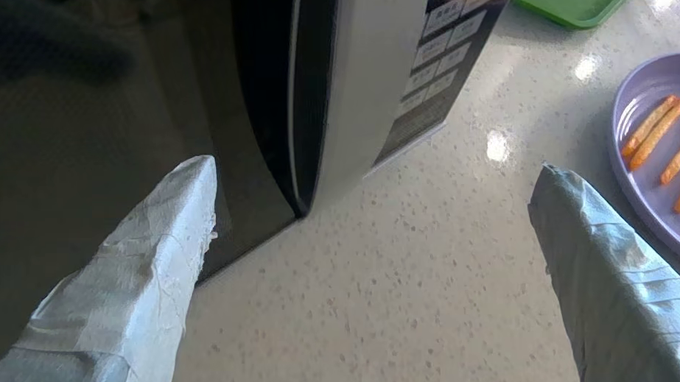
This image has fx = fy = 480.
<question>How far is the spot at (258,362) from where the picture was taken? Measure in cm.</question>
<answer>23.7cm</answer>
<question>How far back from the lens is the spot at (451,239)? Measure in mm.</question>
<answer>275mm</answer>
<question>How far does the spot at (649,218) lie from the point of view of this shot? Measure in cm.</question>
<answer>31.4cm</answer>
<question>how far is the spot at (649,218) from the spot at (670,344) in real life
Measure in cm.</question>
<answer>28.2cm</answer>
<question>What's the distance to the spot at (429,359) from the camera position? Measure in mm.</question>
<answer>248mm</answer>
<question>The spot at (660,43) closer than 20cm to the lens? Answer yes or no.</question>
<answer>no</answer>
